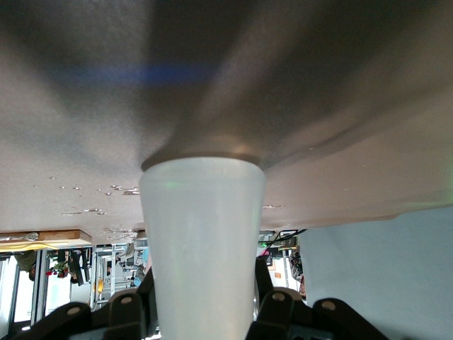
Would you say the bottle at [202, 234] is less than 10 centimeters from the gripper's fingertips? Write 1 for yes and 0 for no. 1
